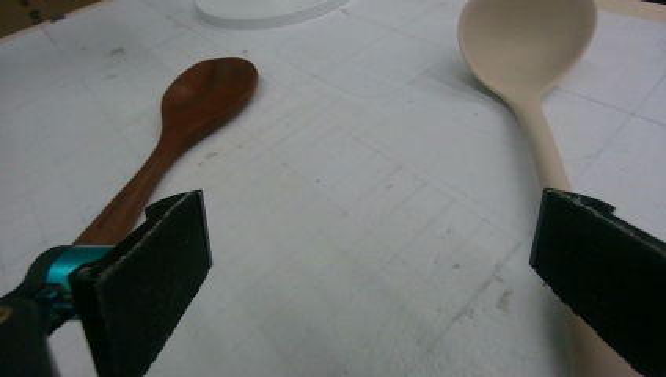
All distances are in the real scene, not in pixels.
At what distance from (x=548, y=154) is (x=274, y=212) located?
0.16m

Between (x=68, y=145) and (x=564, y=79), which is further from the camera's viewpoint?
(x=68, y=145)

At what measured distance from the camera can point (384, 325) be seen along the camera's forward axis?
0.500ft

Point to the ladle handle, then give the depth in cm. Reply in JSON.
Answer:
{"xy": [552, 157], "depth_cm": 18.1}

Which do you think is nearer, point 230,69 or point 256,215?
point 256,215

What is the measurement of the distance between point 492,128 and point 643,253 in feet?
0.58

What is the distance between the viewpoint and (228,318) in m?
0.16

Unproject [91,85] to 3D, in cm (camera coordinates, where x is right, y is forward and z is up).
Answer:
(-23.6, 33.2, 10.0)

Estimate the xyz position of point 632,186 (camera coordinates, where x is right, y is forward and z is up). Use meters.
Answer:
(0.162, 0.183, 0.001)

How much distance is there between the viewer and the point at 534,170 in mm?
195

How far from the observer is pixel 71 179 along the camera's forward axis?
0.24 metres

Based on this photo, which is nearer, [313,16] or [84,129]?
[84,129]

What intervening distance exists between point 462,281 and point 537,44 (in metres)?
0.18

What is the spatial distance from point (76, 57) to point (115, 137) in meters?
0.19

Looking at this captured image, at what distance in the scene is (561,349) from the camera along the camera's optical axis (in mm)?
137

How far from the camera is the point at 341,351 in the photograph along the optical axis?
0.15 m

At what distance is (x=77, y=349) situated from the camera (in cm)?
16.2

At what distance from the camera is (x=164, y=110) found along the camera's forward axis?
26.0 centimetres
